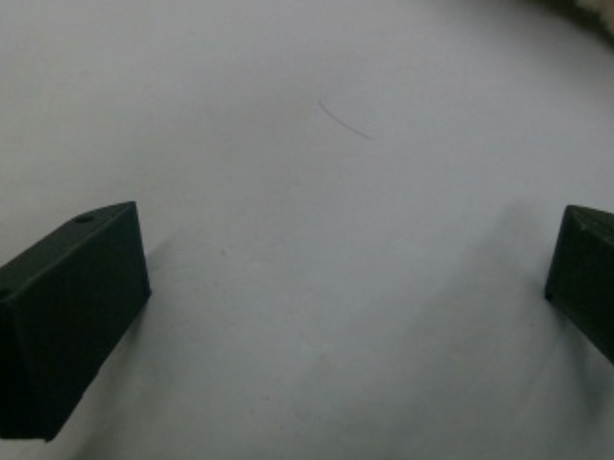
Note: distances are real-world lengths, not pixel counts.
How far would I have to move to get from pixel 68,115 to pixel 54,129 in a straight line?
I'd say 5 millimetres.

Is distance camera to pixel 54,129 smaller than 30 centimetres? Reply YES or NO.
YES

